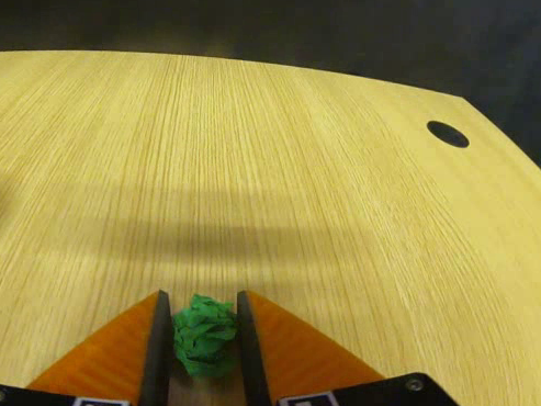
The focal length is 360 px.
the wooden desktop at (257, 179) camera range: 239 mm
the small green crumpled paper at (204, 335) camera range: 129 mm
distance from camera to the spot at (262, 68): 386 mm
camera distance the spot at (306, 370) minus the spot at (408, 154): -219 mm
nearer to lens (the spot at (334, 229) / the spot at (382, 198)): The spot at (334, 229)
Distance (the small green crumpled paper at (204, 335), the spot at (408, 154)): 268 mm
